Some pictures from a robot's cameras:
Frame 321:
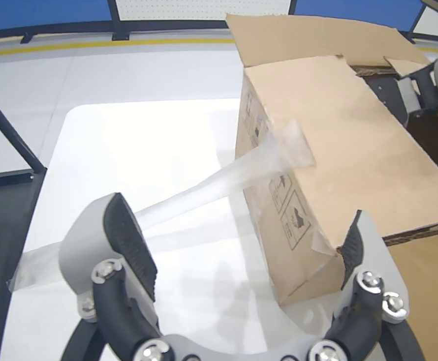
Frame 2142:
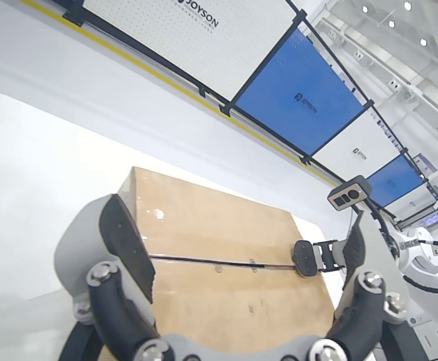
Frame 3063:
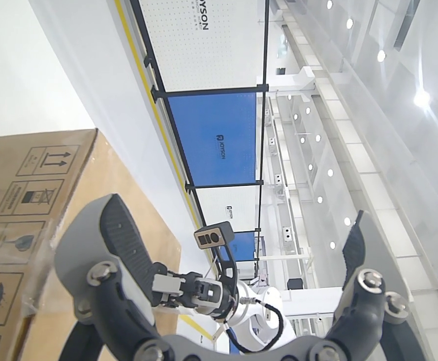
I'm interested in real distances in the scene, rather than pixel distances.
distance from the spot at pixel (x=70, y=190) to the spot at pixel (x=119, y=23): 2117 mm.
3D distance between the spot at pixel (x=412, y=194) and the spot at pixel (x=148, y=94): 4725 mm.
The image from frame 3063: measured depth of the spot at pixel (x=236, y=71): 2308 mm.
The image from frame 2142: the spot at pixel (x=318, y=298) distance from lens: 322 mm.
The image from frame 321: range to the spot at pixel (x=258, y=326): 247 mm.
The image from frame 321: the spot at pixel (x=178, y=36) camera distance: 2104 mm.
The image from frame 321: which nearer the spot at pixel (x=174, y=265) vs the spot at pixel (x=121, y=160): The spot at pixel (x=174, y=265).
